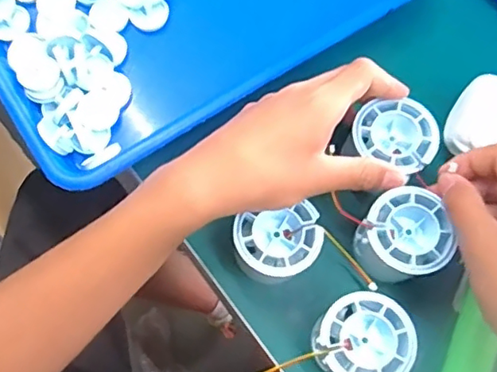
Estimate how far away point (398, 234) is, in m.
0.355
